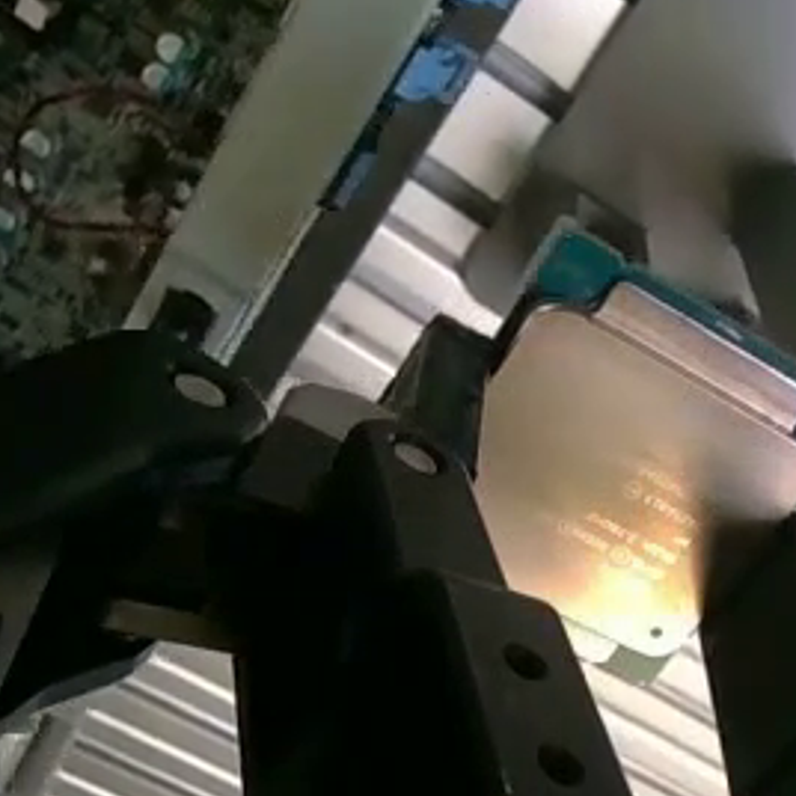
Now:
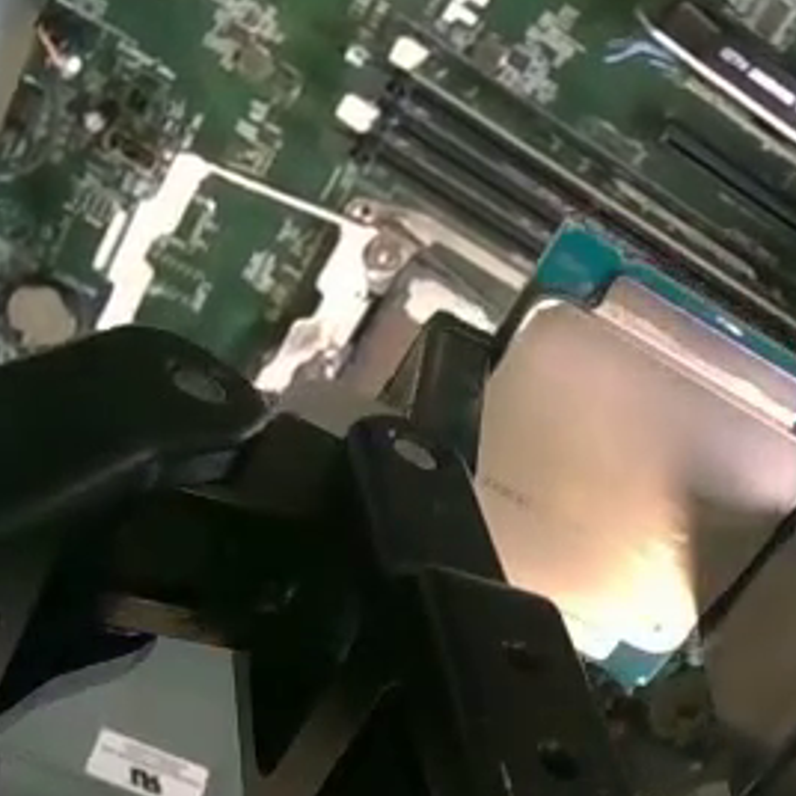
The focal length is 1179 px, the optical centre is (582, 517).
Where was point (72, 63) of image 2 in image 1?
out of view
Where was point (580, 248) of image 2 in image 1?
moved
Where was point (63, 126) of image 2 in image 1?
out of view
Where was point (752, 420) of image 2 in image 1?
moved
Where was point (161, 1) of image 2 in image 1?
out of view
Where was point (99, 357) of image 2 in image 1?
on the gripper
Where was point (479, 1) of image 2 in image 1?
out of view
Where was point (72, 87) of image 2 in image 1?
out of view
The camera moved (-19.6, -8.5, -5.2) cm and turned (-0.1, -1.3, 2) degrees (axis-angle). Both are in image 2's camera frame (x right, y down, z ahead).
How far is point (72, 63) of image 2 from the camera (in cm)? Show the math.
In image 1: out of view, so can't triangulate
Depth by eye: about 31.8 cm
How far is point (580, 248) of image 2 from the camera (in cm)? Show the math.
In image 1: it moved, so can't triangulate
Depth by eye: about 13.2 cm
